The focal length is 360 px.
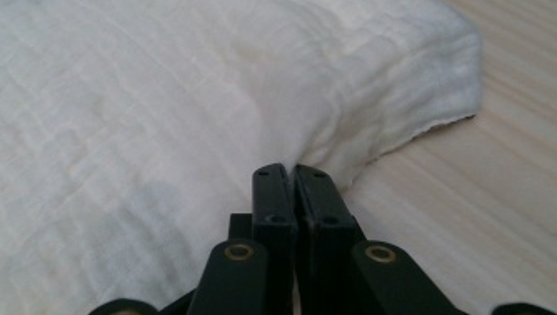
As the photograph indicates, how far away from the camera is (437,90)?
118 millimetres

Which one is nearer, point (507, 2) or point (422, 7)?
point (422, 7)

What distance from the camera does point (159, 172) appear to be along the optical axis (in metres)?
0.117

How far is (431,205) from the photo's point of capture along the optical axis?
0.121 meters

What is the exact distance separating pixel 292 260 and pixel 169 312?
0.090 ft

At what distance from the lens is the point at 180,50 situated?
5.44 inches

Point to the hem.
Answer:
(316, 145)

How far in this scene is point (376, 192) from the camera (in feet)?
0.402

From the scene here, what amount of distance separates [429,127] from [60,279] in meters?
0.123

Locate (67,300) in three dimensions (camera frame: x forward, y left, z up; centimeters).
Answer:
(10.4, 6.4, -4.4)

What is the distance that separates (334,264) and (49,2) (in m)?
0.165

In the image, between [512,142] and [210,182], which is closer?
[210,182]

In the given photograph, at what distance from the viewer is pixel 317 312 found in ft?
0.248

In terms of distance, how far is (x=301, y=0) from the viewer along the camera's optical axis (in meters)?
0.150

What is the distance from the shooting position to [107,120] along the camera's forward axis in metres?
0.130

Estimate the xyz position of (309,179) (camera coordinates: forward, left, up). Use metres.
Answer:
(0.091, -0.008, -0.005)

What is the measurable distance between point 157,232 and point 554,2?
0.593ft

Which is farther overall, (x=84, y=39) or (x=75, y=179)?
(x=84, y=39)
